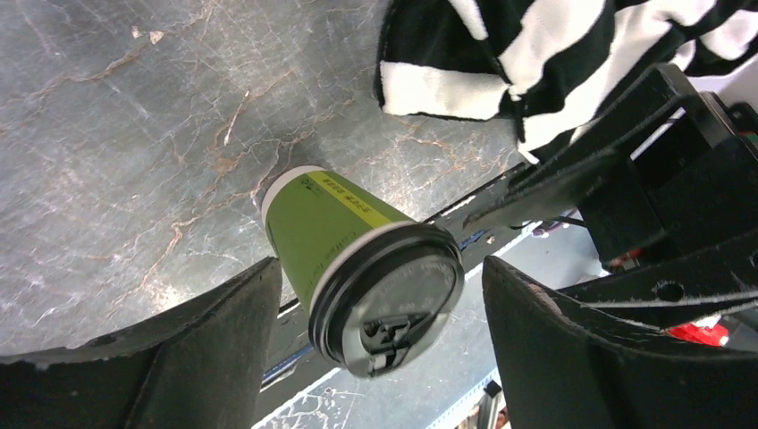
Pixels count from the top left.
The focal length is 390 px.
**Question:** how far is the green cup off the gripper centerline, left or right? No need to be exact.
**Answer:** Close to 4 millimeters left.

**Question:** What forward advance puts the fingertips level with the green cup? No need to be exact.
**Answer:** The green cup is 13 millimeters ahead.

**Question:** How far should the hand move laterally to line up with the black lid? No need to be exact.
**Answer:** Roughly 3 millimeters right for the black lid.

